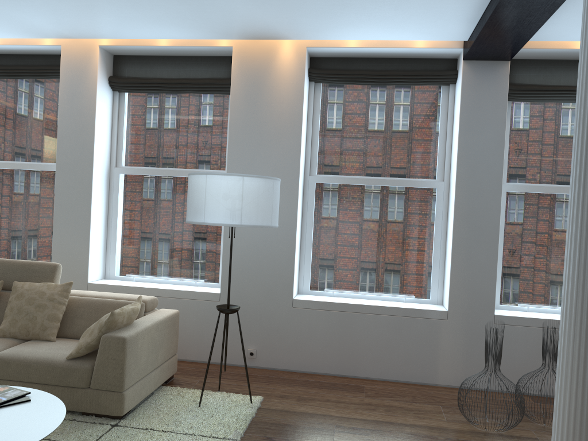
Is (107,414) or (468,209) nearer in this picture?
(107,414)

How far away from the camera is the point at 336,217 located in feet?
16.4

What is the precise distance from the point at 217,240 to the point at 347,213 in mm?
1334

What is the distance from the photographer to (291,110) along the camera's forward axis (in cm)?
470

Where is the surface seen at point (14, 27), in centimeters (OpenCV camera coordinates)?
(-251, -173, 457)

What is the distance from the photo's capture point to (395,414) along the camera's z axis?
3.83 m

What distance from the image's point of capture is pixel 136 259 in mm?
5292

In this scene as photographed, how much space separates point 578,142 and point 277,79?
3.05 meters

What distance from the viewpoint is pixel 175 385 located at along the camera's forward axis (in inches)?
165

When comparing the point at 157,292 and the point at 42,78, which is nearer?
the point at 157,292

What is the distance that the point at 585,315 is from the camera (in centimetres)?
212

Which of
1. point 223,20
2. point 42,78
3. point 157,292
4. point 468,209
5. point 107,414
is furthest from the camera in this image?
point 42,78

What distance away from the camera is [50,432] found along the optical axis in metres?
2.35

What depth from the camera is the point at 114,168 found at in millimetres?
5306

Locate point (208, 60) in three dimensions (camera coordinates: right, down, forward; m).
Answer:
(-0.86, -1.60, 5.11)

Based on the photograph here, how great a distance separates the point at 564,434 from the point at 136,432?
246cm

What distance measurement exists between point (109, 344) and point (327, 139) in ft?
9.13

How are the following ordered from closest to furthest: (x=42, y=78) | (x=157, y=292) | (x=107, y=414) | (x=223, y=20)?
(x=107, y=414), (x=223, y=20), (x=157, y=292), (x=42, y=78)

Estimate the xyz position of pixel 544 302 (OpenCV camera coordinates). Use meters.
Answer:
(2.32, 0.76, 4.72)

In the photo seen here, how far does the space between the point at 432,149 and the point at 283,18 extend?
1.89 metres

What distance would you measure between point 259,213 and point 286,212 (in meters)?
1.13

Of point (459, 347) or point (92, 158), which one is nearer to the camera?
point (459, 347)

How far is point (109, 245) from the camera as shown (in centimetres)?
533
